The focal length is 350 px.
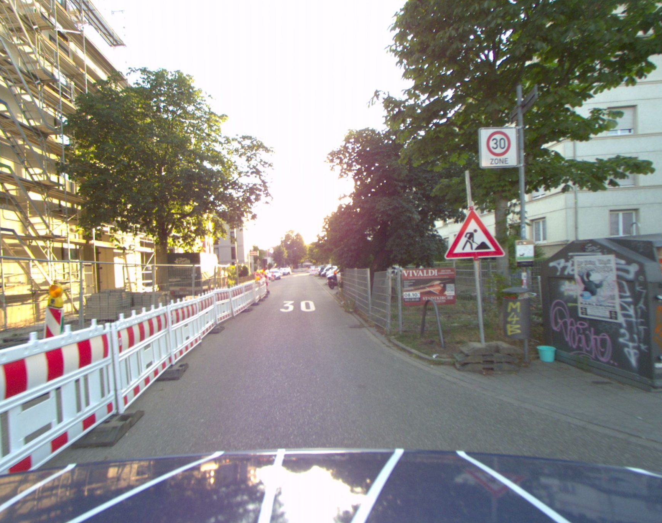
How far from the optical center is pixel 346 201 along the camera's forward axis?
1640 cm

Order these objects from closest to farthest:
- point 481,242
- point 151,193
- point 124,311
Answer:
point 481,242
point 124,311
point 151,193

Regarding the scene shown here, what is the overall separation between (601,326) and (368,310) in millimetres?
6472

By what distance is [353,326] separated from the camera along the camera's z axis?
1065 cm

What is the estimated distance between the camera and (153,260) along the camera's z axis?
29.7 metres

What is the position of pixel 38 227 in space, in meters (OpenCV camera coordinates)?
(-12.34, -1.43, 13.15)

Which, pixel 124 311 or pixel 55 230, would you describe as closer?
pixel 124 311

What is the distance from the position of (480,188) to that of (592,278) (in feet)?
9.53

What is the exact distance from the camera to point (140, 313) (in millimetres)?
10912

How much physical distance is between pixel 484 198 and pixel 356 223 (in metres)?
7.87

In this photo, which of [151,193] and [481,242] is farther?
[151,193]

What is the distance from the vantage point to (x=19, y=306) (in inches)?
466

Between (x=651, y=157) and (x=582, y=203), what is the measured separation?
464 centimetres

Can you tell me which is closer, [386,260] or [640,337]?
[640,337]

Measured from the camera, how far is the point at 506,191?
23.2 feet

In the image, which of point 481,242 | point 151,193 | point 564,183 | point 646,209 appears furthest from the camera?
point 646,209

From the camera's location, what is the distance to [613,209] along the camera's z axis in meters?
23.2

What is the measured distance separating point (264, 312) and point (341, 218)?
17.5ft

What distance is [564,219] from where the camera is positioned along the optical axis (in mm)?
23311

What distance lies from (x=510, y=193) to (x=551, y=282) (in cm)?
204

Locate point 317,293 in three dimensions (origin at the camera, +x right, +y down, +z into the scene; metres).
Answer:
(-1.12, 2.17, 23.59)

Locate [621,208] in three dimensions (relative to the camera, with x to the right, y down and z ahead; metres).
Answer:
(16.62, -3.00, 23.19)

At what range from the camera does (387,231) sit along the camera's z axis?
603 inches
